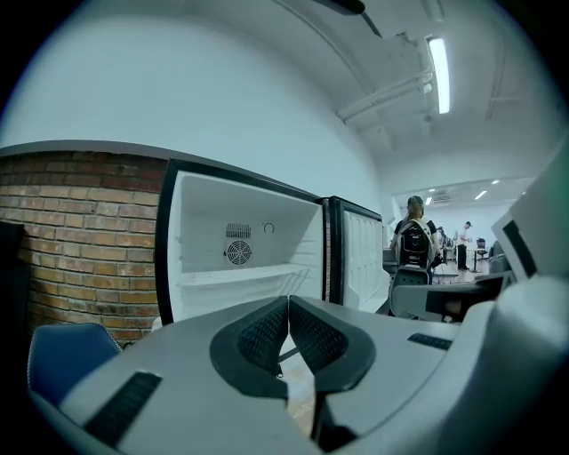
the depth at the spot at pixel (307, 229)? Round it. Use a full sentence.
Seen from the camera, the spot at pixel (307, 229) lies at a depth of 45cm.
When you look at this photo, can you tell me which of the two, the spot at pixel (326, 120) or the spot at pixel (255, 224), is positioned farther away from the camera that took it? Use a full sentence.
Comparing how far the spot at pixel (326, 120) and the spot at pixel (255, 224) are from the camera, the farther is the spot at pixel (326, 120).
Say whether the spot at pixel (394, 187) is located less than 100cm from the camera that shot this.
No.
